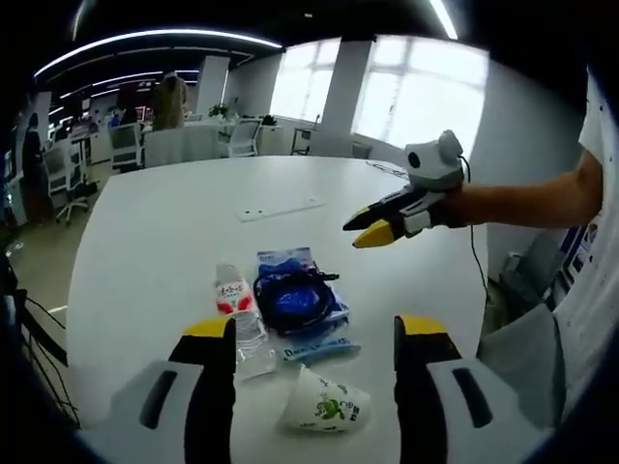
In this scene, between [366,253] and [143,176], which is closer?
[366,253]

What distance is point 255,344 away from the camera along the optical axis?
0.679 feet

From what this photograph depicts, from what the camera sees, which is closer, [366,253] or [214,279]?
[214,279]

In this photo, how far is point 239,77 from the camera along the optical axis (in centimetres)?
464.1

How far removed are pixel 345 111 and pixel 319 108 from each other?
2.217 ft

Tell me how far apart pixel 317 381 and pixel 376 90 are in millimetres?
3203

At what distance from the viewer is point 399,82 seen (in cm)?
206.2

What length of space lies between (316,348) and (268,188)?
56.2 cm

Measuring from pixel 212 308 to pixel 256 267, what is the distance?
11.9 cm

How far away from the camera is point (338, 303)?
29.7cm

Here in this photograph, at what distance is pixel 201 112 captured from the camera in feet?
13.91

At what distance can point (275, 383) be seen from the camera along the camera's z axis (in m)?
0.19

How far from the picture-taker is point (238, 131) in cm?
218.9

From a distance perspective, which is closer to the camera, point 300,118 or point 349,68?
point 349,68

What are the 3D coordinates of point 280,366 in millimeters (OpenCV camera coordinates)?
(-43, 171, 210)

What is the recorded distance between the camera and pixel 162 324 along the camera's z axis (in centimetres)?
20.4

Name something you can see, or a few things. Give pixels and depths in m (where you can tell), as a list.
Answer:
- paper cup (326, 409)
- white table (164, 232): 0.364 m
- black cable coil (291, 296)
- clear water bottle (239, 314)
- strip (280, 210): 0.561 m

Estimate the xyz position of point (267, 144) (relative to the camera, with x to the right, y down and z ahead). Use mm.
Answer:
(-815, -1451, 3198)
